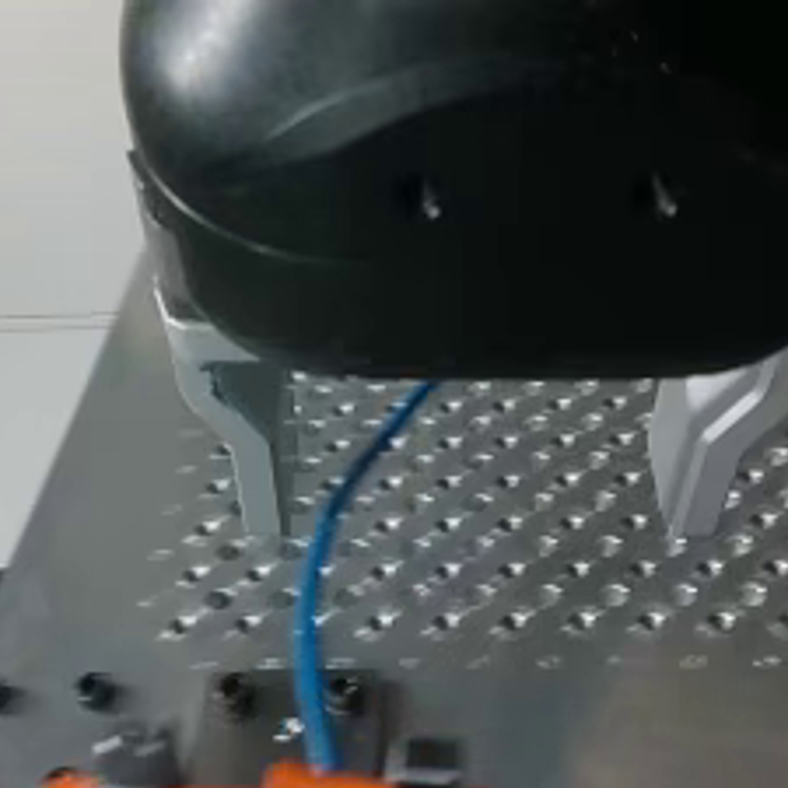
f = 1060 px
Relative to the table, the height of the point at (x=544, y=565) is 0 cm.
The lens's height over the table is 25 cm.
